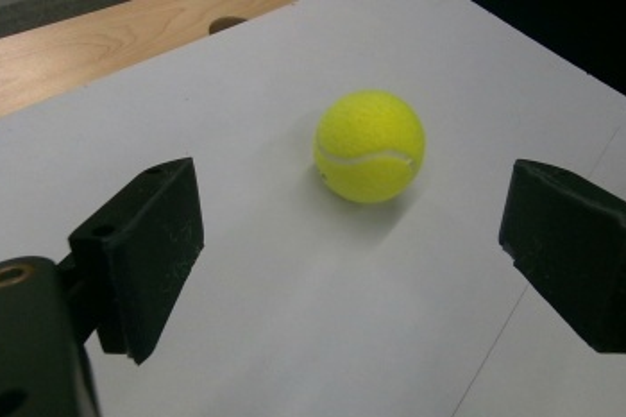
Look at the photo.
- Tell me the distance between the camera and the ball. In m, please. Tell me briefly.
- Approximately 0.204 m.
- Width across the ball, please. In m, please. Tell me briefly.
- 0.063 m or so.
